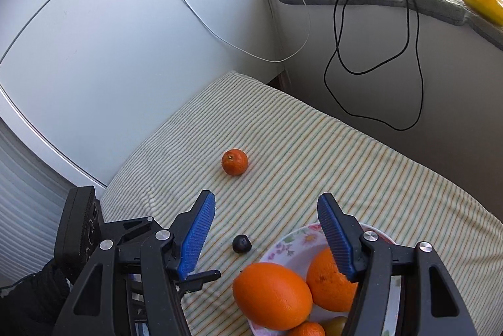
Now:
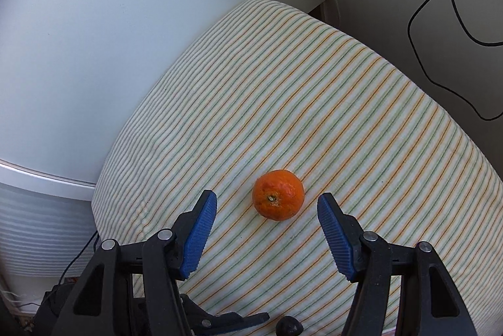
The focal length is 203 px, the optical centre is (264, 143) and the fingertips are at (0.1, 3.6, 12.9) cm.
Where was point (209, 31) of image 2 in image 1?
[202, 91]
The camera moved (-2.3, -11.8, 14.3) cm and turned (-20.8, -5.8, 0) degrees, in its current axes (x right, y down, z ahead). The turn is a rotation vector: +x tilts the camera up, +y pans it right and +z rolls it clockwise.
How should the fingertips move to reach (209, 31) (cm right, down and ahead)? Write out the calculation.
Match in image 1: (202, 91)
Lens distortion: too large to triangulate
Depth by eye ≈ 24.3 cm
Right of the camera ≈ -7.6 cm
Down from the camera ≈ -15.4 cm
Offset = (right, down, depth) - fingertips = (-7.6, -15.4, 24.3) - (0.1, 3.6, 12.9) = (-7.7, -19.0, 11.4) cm
Would the fingertips close on that exact spot? no
